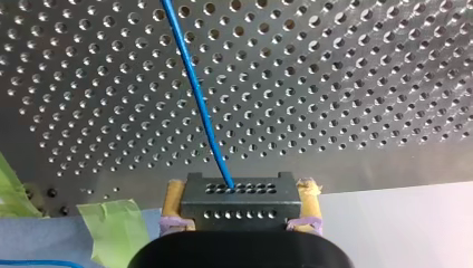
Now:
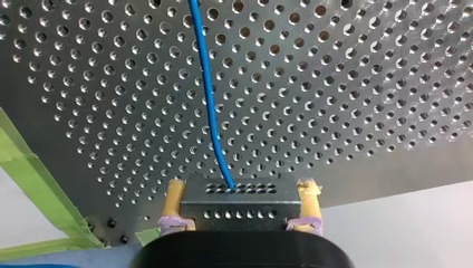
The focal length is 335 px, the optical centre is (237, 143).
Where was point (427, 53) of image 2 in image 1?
[413, 53]
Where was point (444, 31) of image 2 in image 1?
[431, 34]
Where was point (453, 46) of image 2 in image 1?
[436, 50]
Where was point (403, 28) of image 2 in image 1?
[390, 23]
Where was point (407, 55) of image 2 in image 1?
[390, 53]
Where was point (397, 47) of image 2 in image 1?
[381, 43]
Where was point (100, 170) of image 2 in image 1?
[44, 133]
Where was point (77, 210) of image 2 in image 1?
[14, 174]
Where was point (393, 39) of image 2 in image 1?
[378, 34]
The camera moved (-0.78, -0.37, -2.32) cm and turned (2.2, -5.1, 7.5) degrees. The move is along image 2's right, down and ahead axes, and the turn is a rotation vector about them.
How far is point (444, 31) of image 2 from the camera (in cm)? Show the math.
Match in image 1: (431, 34)
Lens distortion: small
With the camera's turn undone = (431, 34) rotated by (-2.2, 5.1, -7.5) degrees = (454, 15)
Parallax in y = 15 - 31 = -16 px
Pixels from centre = 15 - 143 = -128 px
Depth = (focal length × move down - pixels from centre × move ahead) / parallax = (335 × (-0.37) - (-128) × (-2.32)) / (-16) = (-123.95 - 296.96) / (-16) = -420.91 / (-16) = 26.3 cm
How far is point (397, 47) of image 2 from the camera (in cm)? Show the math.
Match in image 1: (381, 43)
Lens distortion: small
With the camera's turn undone = (381, 43) rotated by (-2.2, 5.1, -7.5) degrees = (402, 33)
Parallax in y = 33 - 47 = -14 px
Pixels from centre = 33 - 143 = -110 px
Depth = (focal length × move down - pixels from centre × move ahead) / parallax = (335 × (-0.37) - (-110) × (-2.32)) / (-14) = (-123.95 - 255.2) / (-14) = -379.15 / (-14) = 27.1 cm
